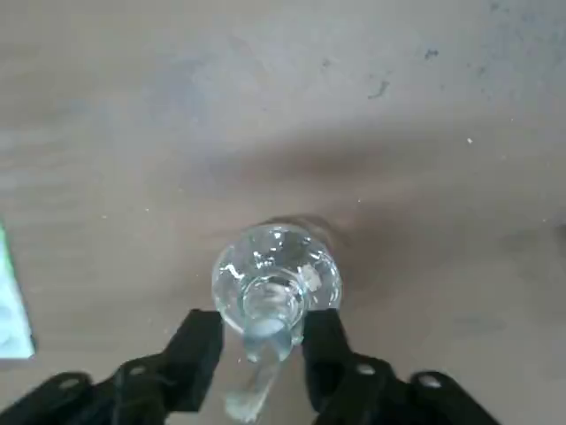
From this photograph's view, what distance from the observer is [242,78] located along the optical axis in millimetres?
213

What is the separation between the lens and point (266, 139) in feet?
0.728

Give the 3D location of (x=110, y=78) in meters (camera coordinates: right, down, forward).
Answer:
(-0.113, -0.089, 0.219)

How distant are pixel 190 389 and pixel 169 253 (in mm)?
163

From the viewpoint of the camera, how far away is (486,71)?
0.201 m

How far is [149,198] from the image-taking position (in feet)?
0.786

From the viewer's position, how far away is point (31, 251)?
258 mm

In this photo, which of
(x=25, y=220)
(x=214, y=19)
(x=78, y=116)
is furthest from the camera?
(x=25, y=220)

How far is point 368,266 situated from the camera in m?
0.240

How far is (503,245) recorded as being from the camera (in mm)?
228

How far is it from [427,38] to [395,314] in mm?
183

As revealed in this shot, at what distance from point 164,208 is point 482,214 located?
21.5 centimetres

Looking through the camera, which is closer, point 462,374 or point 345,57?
point 345,57

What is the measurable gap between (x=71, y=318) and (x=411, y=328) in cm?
26.6

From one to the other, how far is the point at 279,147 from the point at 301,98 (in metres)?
0.033

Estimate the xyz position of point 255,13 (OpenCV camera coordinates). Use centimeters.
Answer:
(-1.8, -12.0, 20.2)

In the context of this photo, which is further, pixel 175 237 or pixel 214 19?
pixel 175 237

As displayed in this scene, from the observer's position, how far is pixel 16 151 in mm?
237

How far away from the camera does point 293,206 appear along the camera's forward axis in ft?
0.763

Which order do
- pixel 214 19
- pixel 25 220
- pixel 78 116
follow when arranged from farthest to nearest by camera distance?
pixel 25 220 > pixel 78 116 > pixel 214 19

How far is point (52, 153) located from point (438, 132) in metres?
0.258

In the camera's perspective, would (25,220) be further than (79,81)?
Yes

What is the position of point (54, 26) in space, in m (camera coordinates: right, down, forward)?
(-0.145, -0.119, 0.213)
